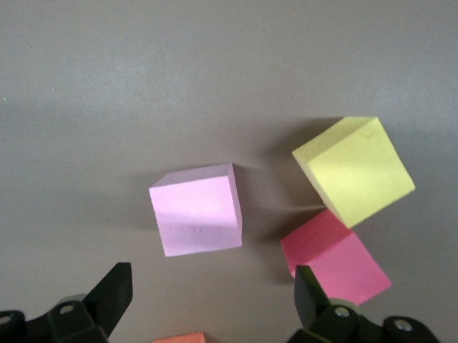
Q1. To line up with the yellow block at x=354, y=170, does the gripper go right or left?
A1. right

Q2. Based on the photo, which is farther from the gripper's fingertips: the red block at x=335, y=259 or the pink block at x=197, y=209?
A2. red block

